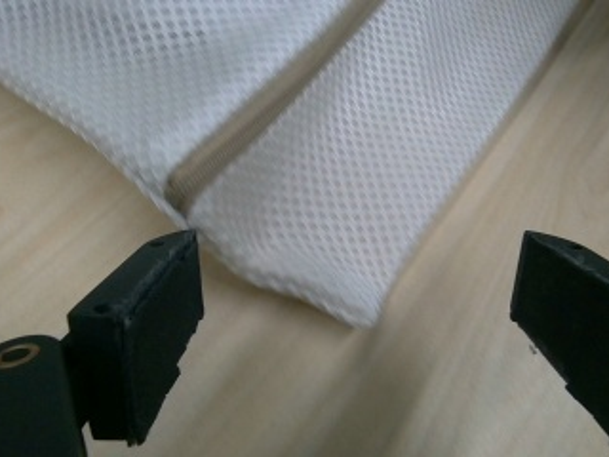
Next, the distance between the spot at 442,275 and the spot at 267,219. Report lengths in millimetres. 64 millimetres.
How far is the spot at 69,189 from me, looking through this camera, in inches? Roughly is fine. 6 inches.
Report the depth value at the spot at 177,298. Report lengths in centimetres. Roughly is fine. 8 centimetres.
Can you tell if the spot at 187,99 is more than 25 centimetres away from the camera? No.
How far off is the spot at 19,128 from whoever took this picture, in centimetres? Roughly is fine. 16 centimetres.
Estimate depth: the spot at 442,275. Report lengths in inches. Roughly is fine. 6 inches.
